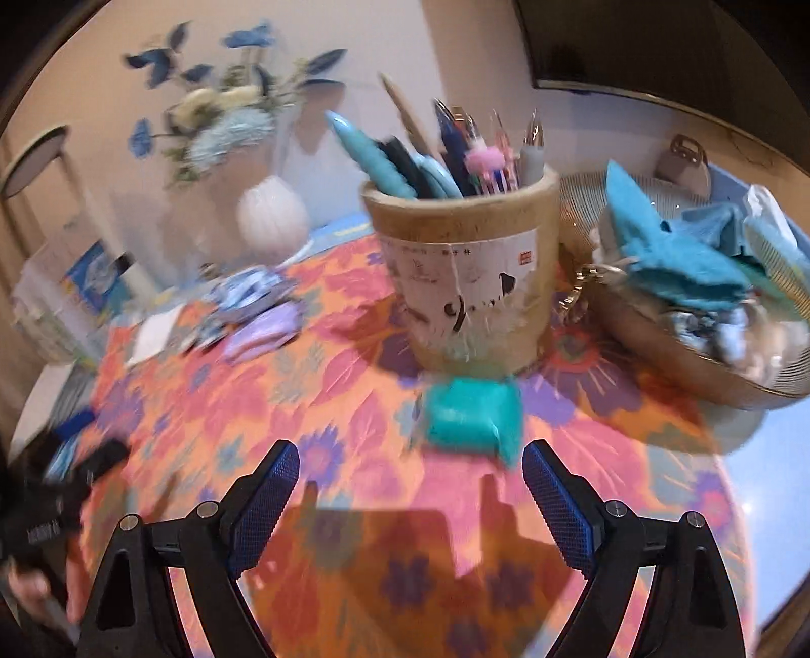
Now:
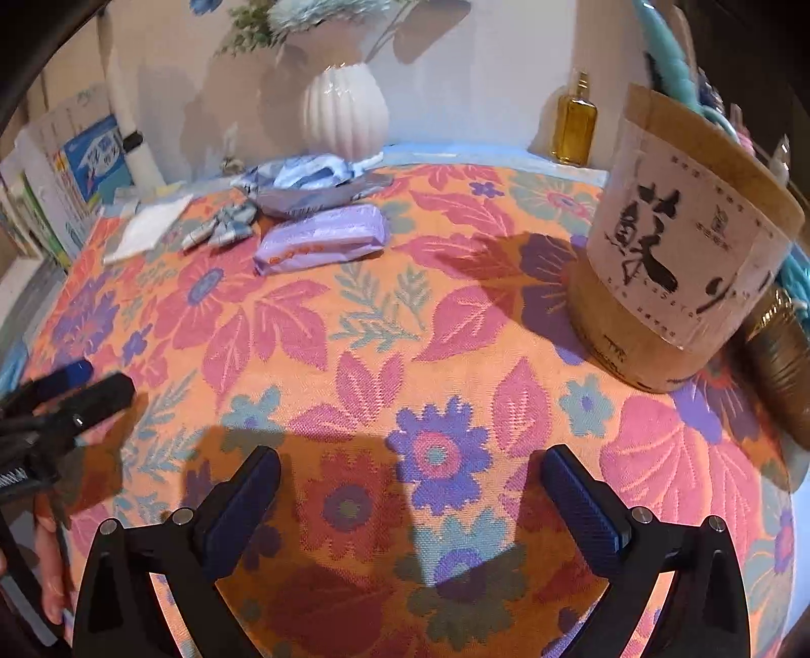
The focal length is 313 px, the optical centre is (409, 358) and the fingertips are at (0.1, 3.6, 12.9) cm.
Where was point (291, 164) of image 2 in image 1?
[235, 283]
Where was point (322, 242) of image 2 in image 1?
[260, 339]
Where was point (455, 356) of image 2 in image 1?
[332, 398]
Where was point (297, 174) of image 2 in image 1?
[237, 294]
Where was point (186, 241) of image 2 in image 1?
[184, 344]
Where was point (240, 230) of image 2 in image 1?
[217, 334]
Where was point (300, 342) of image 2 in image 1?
[253, 405]
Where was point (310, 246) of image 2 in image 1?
[254, 343]
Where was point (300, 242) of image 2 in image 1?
[247, 342]
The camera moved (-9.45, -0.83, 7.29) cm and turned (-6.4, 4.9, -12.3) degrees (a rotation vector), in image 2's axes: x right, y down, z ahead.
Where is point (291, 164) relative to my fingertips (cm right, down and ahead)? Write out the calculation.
Match in image 1: (235, 283)
Lens distortion: too large to triangulate
Depth: about 16.6 cm
Right of the camera: about -7.7 cm
Down from the camera: about -12.8 cm
From the fingertips = (right, down, depth) - fingertips = (-7.7, -12.8, 16.6) - (0.1, 3.6, 12.9) = (-7.8, -16.4, 3.7) cm
Between the fingers? no
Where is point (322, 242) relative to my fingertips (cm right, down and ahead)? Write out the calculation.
Match in image 1: (260, 339)
Lens distortion: too large to triangulate
Depth: about 16.8 cm
Right of the camera: about -5.0 cm
Down from the camera: about -6.8 cm
From the fingertips = (right, down, depth) - fingertips = (-5.0, -6.8, 16.8) - (0.1, 3.6, 12.9) = (-5.1, -10.4, 3.9) cm
Between the fingers? no
